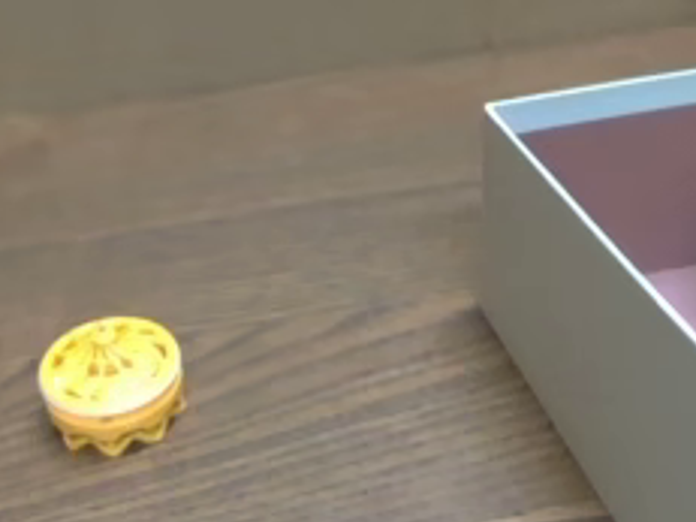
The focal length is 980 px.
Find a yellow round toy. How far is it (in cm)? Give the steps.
Position in the image: (112, 366)
Edges: (40, 386), (182, 386)
Apparent span = 182 − 40 = 142 px
Physical span ≈ 4.9 cm
Distance = focal length × physical span ÷ apparent span = 980 × 4.9 ÷ 142 = 33.8 cm
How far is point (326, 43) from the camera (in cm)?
61.1
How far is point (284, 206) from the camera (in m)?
0.482
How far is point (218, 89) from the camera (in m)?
0.613
